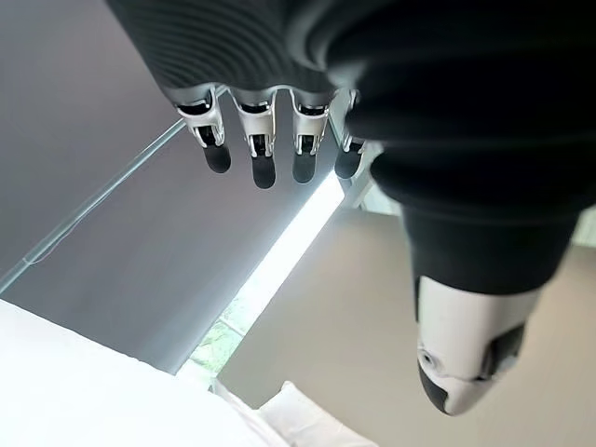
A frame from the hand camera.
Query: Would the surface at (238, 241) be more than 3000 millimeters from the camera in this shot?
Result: No.
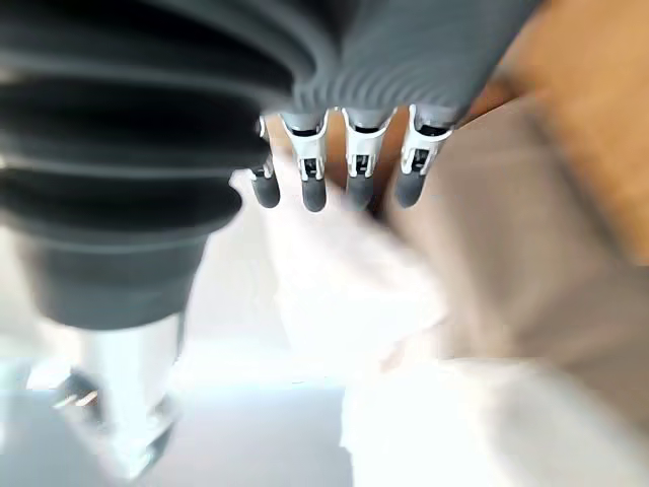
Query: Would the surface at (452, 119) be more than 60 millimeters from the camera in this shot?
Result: Yes.
